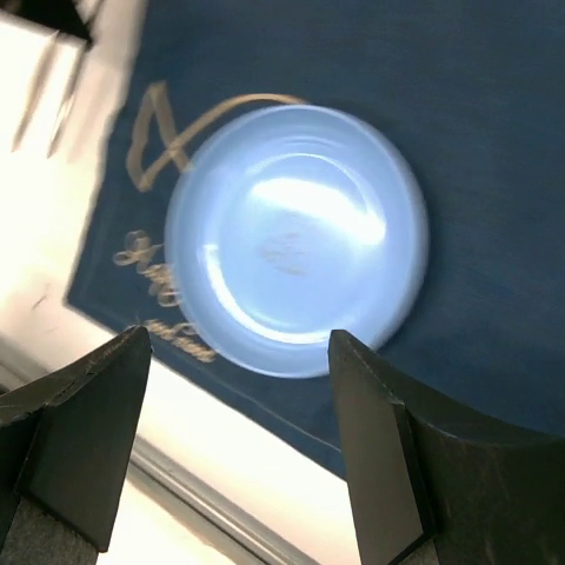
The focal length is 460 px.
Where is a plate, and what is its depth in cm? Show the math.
Position in the image: (296, 234)
Edge pixels: (296, 105), (296, 377)
Size in the image = 377 - 105 = 272 px
Actual size: about 19.8 cm
Depth = focal length * actual size / size in the image = 460 * 19.8 / 272 = 33.5 cm
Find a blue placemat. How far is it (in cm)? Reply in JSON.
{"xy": [497, 94], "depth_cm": 29.5}
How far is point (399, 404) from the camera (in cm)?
8.5
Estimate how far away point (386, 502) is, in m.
0.083
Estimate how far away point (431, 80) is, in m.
0.313
